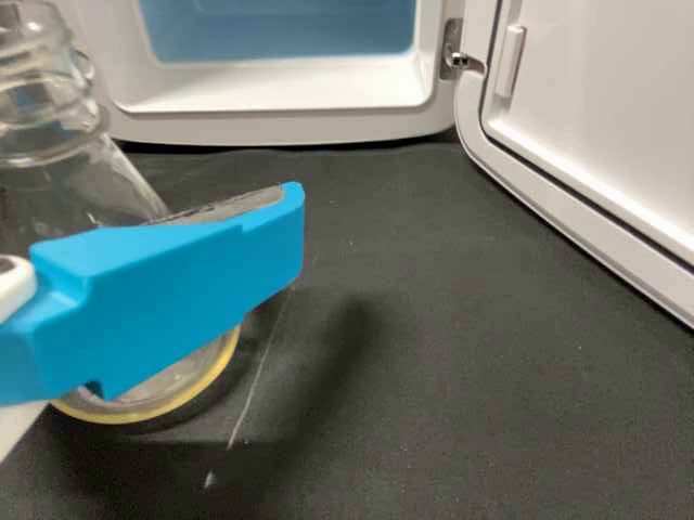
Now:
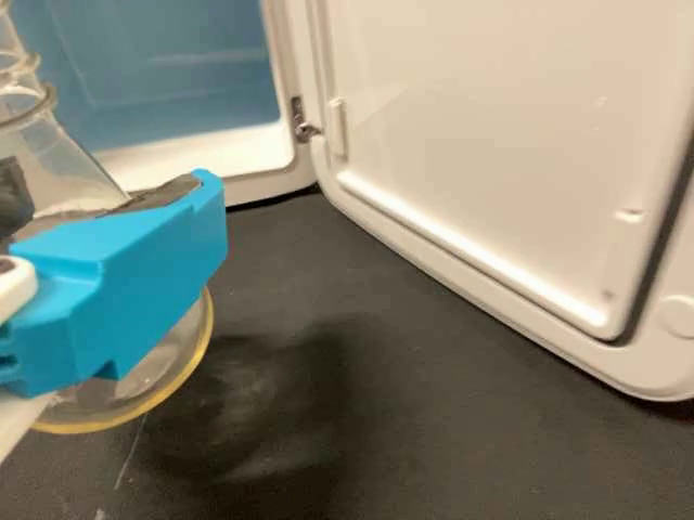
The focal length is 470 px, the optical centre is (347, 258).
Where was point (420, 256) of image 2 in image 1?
[587, 231]
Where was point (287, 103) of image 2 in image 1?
[441, 26]
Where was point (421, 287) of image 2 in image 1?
[577, 268]
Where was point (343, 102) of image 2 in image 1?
[525, 29]
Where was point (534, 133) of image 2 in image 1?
out of view
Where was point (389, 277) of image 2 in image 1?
[537, 250]
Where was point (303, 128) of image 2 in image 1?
[455, 59]
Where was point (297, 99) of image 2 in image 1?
[453, 22]
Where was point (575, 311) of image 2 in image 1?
out of view
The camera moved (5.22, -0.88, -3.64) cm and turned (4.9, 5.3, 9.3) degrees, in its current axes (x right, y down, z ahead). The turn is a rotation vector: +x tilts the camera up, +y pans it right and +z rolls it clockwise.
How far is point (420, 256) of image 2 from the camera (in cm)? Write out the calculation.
In image 1: (587, 231)
Lens distortion: small
Corrected for the turn = (587, 231) rotated by (-4.9, -5.3, -9.3) degrees = (530, 238)
Disparity in x = 530 − 420 = 110 px
Pixels from centre = 530 − 347 = 183 px
Depth = (focal length × move right − pixels from centre × move ahead) / disparity = (470 × 5.22 − 183 × (-3.64)) / 110 = (2453.4 − (-666.12)) / 110 = 3119.52 / 110 = 28.4 cm
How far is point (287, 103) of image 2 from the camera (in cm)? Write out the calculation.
In image 1: (441, 26)
Lens distortion: small
Corrected for the turn = (441, 26) rotated by (-4.9, -5.3, -9.3) degrees = (360, 68)
Disparity in x = 360 − 287 = 73 px
Pixels from centre = 360 − 347 = 13 px
Depth = (focal length × move right − pixels from centre × move ahead) / disparity = (470 × 5.22 − 13 × (-3.64)) / 73 = (2453.4 − (-47.32)) / 73 = 2500.72 / 73 = 34.3 cm
